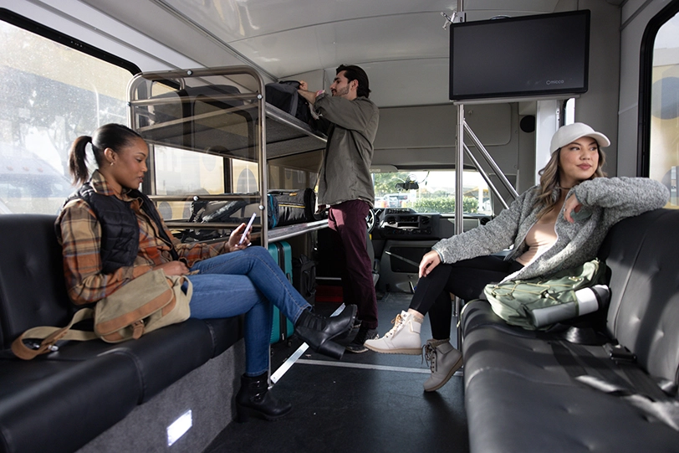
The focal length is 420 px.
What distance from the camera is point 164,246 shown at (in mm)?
2213

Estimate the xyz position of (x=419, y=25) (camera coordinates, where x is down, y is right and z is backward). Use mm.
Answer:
(-1885, 750, -3912)

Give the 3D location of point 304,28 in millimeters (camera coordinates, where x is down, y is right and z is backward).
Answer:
(-1855, -325, -3898)

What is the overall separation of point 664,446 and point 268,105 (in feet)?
7.91

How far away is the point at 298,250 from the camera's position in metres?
4.42

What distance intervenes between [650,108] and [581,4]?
98 centimetres

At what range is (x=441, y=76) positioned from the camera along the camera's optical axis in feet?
17.5

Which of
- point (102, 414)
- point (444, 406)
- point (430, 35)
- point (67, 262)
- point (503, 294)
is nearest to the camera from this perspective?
point (102, 414)

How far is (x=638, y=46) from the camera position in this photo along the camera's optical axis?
8.67 ft

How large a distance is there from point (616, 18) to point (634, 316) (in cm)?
237

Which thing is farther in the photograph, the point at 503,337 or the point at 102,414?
the point at 503,337

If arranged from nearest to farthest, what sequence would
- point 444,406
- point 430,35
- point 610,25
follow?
point 444,406
point 610,25
point 430,35

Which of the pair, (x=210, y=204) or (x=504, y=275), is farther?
(x=210, y=204)

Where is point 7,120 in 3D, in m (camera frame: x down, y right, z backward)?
(-0.57, -1.78, -2.23)

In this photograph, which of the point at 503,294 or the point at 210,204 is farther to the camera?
the point at 210,204

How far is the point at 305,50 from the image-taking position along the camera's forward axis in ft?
14.6

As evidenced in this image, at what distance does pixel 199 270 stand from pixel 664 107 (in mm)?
2828

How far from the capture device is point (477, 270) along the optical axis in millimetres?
2482

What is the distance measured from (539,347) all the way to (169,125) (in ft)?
8.55

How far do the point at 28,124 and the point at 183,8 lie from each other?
4.83 ft

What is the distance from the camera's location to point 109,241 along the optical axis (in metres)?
1.78

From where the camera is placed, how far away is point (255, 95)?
2492 mm

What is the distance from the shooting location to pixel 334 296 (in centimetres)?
479
